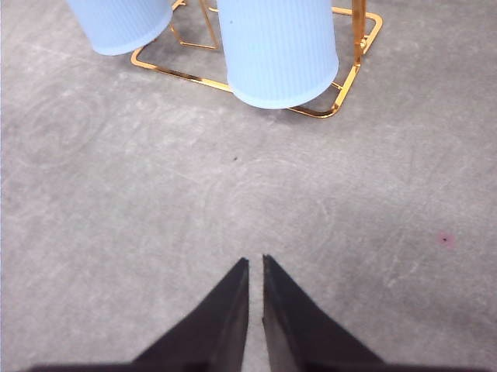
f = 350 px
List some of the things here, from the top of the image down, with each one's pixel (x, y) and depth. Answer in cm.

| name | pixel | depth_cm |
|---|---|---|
| light blue cup | [112, 27] | 29.4 |
| gold wire rack | [363, 42] | 28.6 |
| light blue cup | [279, 53] | 21.7 |

